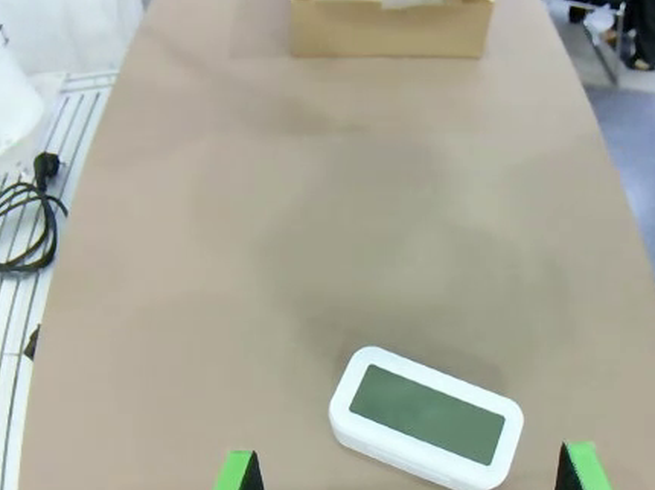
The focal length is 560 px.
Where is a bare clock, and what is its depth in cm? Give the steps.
Location: (427, 420)
Edge pixels: (337, 388), (513, 456)
Size in pixels = √((513 - 337)² + (456 - 388)²) = 189 px
True size ≈ 13.6 cm
Depth = focal length × true size / size in pixels = 560 × 13.6 / 189 = 40.3 cm
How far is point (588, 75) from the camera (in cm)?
214.5
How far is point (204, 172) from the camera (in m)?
0.538
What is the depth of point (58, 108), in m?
0.754
